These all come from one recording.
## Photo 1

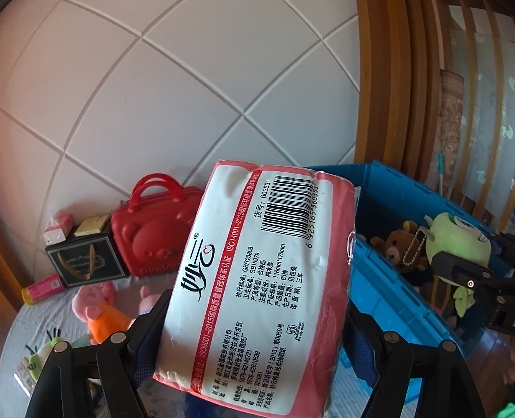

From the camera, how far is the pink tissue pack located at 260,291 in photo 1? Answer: 8.0cm
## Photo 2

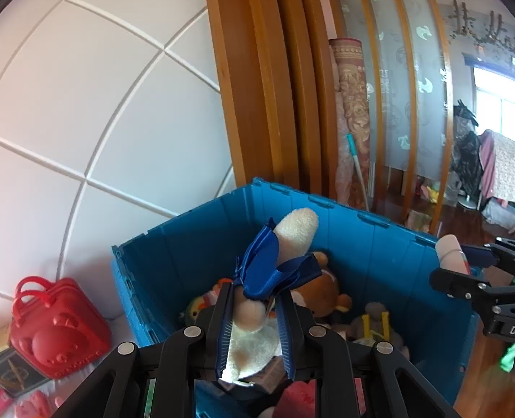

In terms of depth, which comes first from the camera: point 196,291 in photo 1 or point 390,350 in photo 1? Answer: Point 390,350 in photo 1
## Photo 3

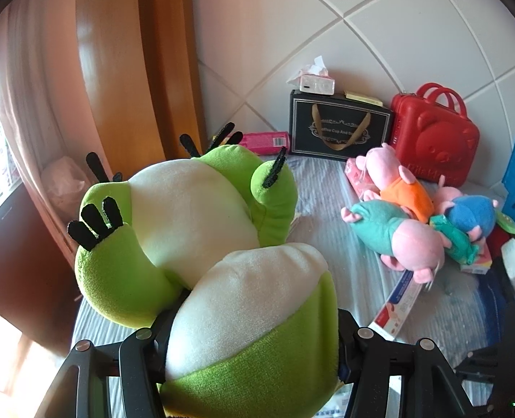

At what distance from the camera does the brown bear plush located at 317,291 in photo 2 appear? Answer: 41.7cm
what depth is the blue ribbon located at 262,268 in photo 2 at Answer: 9.3cm
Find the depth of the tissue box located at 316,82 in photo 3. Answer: 48.7cm
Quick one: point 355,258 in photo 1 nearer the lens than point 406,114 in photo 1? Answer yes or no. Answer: Yes
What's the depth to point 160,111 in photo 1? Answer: 57.6cm
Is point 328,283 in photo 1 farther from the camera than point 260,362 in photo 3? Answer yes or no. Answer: Yes
